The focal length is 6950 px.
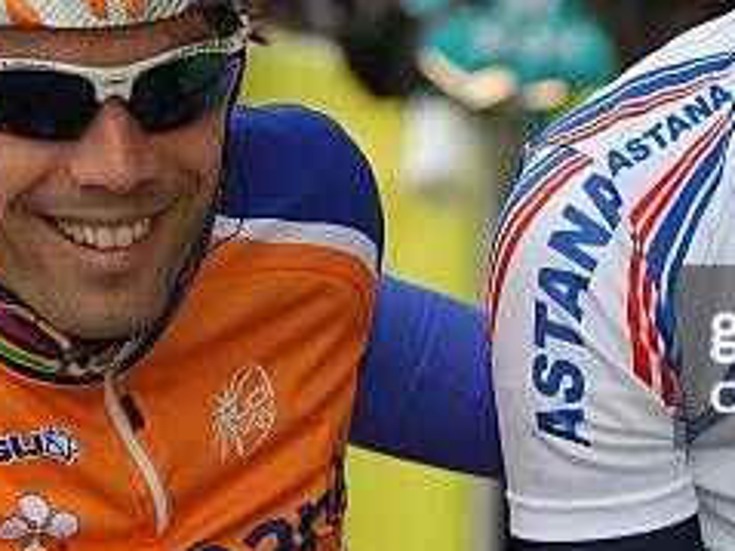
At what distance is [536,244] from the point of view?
6.94m

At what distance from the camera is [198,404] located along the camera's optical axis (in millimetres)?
7478

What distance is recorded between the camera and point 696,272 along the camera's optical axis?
6.91 meters

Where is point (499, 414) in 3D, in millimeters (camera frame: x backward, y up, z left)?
(-7124, -142, -135)

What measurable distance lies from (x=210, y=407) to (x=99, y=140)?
2.06 ft

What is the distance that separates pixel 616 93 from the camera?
7.28m

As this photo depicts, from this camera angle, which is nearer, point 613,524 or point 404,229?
point 613,524

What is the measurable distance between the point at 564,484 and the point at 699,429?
6.4 inches

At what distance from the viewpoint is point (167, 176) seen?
23.0ft

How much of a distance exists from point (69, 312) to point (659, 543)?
0.65 m

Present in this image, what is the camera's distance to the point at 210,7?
283 inches

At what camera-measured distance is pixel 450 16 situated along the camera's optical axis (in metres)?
13.5

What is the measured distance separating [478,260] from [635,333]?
5311mm

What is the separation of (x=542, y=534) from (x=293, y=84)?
750 cm

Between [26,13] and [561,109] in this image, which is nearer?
[26,13]

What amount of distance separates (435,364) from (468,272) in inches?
166

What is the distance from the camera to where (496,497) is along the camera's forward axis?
11.5 m

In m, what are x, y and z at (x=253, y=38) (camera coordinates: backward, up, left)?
(-7.66, 0.26, 0.13)

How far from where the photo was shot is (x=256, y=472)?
24.7 ft

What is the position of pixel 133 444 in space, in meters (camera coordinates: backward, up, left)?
(-7.36, -0.18, 0.25)

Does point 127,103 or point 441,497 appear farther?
point 441,497
